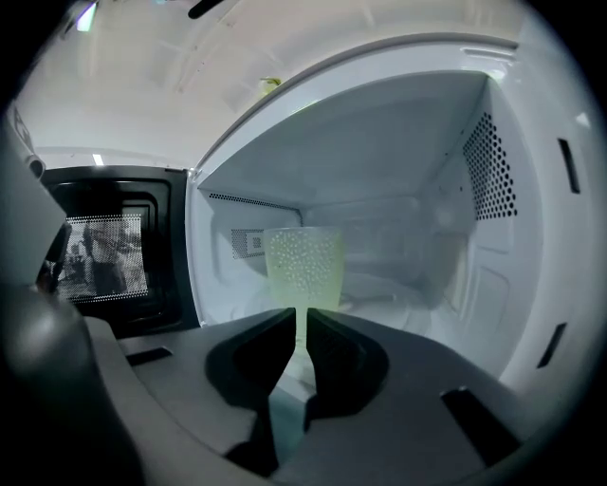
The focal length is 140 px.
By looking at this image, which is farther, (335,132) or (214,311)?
(214,311)

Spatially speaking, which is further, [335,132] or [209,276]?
[209,276]

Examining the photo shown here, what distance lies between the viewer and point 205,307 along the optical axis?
17.7cm

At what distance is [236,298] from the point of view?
0.721 feet

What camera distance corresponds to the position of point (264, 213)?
0.30 metres

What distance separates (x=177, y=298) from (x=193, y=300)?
2.4 cm

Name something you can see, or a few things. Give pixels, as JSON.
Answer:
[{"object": "microwave", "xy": [493, 190]}, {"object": "cup", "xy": [303, 271]}]

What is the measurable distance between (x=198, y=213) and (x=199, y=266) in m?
0.07

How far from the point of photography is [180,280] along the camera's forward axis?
0.16 meters

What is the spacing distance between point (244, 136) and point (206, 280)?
7.53 inches

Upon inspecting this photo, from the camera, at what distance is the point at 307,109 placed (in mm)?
68

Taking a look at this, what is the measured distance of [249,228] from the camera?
269mm

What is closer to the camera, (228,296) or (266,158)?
(266,158)

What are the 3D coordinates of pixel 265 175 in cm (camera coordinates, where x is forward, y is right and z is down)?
(16.5, -4.9, -8.0)

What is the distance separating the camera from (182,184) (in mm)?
156

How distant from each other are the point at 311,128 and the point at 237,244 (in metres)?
0.21

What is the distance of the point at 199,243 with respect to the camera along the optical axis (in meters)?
0.17

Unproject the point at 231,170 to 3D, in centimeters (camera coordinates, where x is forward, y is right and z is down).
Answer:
(14.1, -8.1, -7.8)
